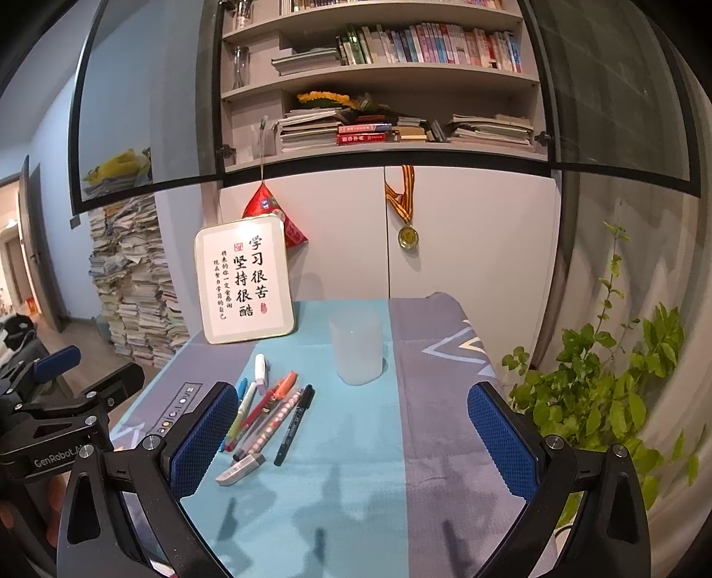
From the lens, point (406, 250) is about 75.1 centimetres away.
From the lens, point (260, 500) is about 21.8 centimetres away.
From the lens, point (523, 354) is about 60.4 centimetres away.
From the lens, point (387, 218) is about 71.9 centimetres away.
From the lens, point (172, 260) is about 80.4 centimetres away.
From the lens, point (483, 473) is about 22.7 centimetres away.
